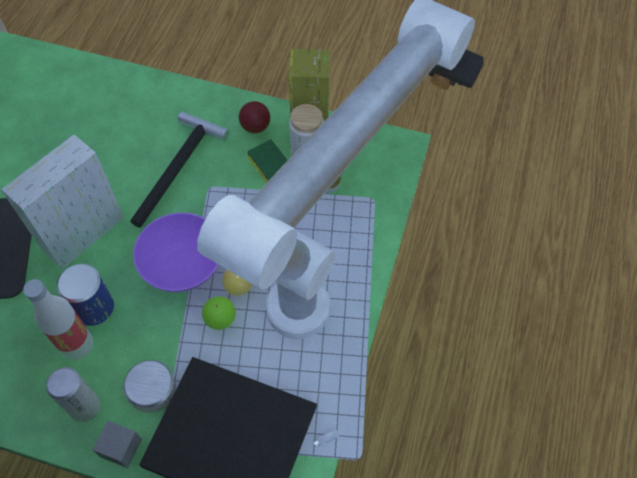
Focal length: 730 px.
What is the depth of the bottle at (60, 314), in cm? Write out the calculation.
True span ≈ 5.8 cm
Edge pixels: (42, 330), (71, 306)
Apparent span = √((71 - 42)² + (330 - 306)²) = 38 px
Distance = focal length · true span / apparent span = 730 · 5.8 / 38 = 111.4 cm
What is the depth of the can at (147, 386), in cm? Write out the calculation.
True span ≈ 8.3 cm
Edge pixels: (126, 397), (172, 374)
Apparent span = √((172 - 126)² + (397 - 374)²) = 51 px
Distance = focal length · true span / apparent span = 730 · 8.3 / 51 = 118.8 cm
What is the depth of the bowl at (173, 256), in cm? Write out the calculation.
True span ≈ 14.9 cm
Edge pixels: (162, 216), (184, 291)
Apparent span = √((184 - 162)² + (291 - 216)²) = 78 px
Distance = focal length · true span / apparent span = 730 · 14.9 / 78 = 139.4 cm
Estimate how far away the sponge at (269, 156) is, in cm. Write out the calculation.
True span ≈ 6.4 cm
Edge pixels: (255, 167), (279, 149)
Apparent span = √((279 - 255)² + (167 - 149)²) = 30 px
Distance = focal length · true span / apparent span = 730 · 6.4 / 30 = 155.7 cm
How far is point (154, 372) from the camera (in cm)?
125.4
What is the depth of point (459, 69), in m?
1.31
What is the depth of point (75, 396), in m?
1.15
